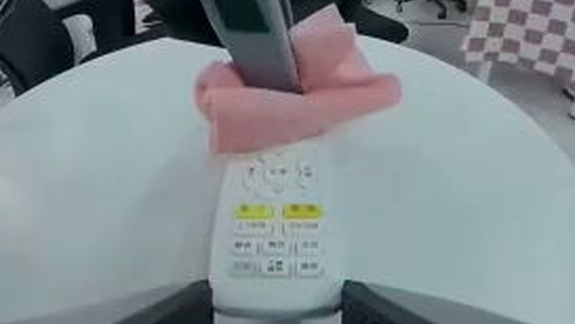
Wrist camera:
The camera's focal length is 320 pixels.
### What gripper opening do I need for the remote? (Unit: centimetres)
4.5 cm

### Range to the remote? (Unit: centimetres)
It's roughly 11.5 cm from the lens.

